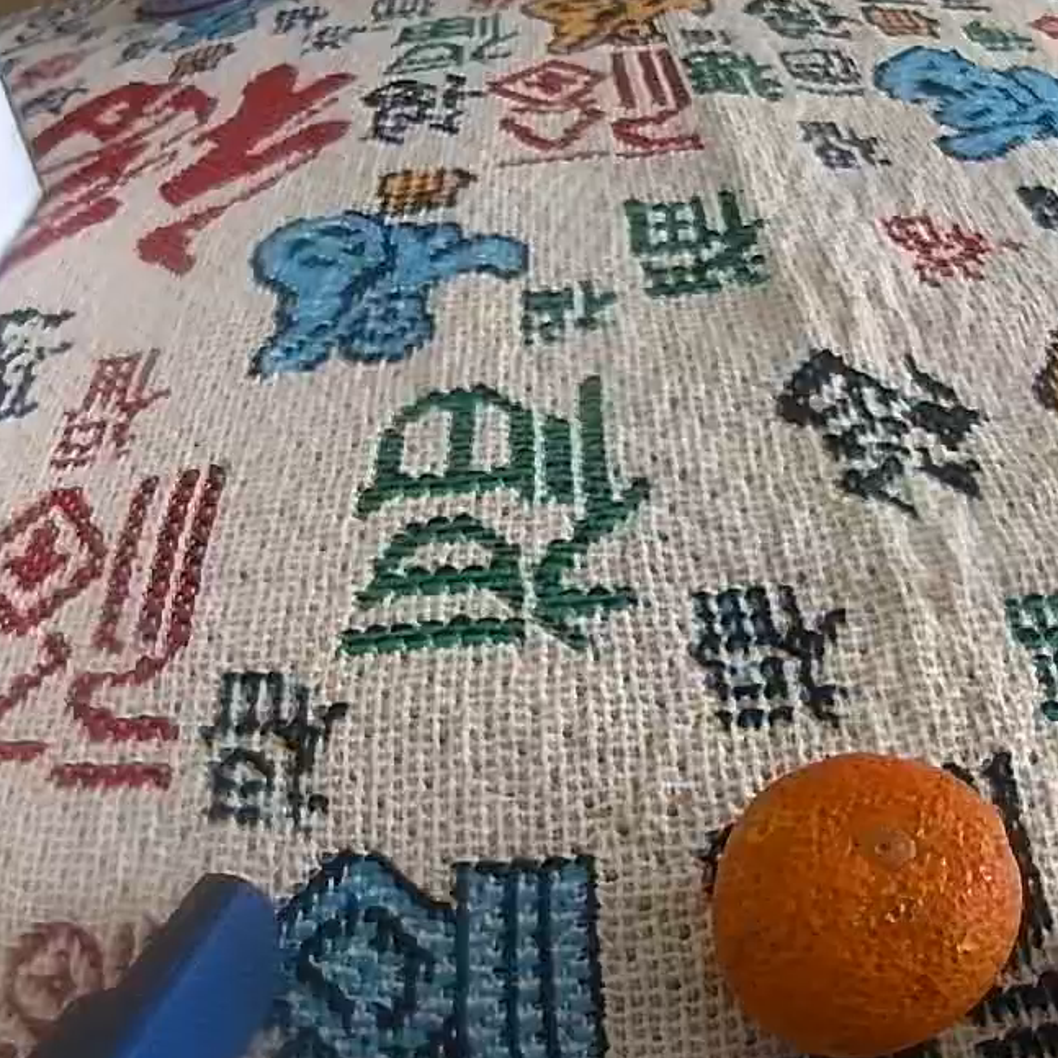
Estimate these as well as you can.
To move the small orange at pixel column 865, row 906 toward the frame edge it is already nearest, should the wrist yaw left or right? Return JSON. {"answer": "left"}
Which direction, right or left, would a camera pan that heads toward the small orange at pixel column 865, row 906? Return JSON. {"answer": "right"}
